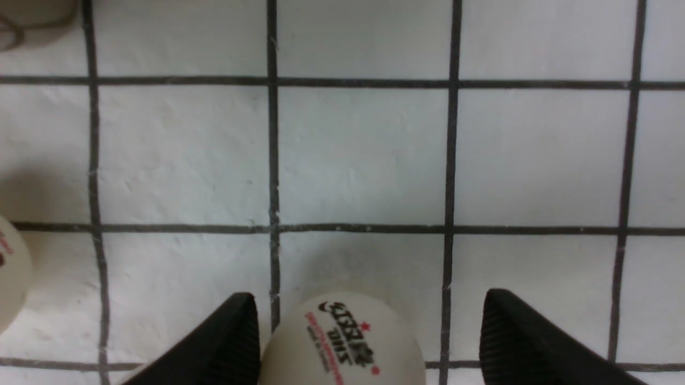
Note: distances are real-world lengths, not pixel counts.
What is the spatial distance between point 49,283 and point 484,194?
122 mm

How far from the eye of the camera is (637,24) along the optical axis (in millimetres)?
127

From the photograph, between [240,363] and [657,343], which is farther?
[657,343]

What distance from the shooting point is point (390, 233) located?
0.133m

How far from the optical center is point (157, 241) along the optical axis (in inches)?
5.25

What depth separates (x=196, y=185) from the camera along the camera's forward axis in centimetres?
13.1

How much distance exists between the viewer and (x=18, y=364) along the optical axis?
138mm

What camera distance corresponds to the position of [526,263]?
0.134 metres

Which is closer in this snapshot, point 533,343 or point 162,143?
point 533,343

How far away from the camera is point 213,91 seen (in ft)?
0.421

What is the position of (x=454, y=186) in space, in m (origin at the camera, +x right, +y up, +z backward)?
(0.028, 0.004, -0.132)

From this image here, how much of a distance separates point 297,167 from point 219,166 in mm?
21

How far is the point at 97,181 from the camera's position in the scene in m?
0.131

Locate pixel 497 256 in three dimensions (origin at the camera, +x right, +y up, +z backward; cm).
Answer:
(4.0, -1.5, -13.4)

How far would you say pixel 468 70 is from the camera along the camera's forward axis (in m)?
0.128

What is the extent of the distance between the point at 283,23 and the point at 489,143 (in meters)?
0.063

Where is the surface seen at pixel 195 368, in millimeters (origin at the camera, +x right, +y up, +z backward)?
(-26, -28, -82)

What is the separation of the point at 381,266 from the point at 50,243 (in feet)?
0.299

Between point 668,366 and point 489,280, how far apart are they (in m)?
0.057

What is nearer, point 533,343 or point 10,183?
point 533,343

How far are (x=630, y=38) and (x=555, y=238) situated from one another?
56 millimetres
